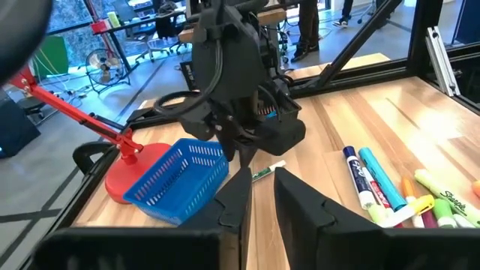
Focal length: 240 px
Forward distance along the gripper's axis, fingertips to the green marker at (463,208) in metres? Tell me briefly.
Around 0.135 meters forward.
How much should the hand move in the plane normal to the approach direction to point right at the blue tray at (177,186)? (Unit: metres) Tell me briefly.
You'd move 0.126 meters to the left and 0.174 meters down.
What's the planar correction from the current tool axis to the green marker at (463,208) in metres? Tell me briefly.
You'd go 0.243 meters to the right and 0.115 meters down.
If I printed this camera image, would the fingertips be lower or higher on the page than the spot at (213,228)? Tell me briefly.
The fingertips are higher in the camera image.
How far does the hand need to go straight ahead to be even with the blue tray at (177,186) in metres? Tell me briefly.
Approximately 0.280 meters.
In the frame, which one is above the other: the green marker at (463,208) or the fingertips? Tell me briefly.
The fingertips appear above the green marker at (463,208) in the frame.
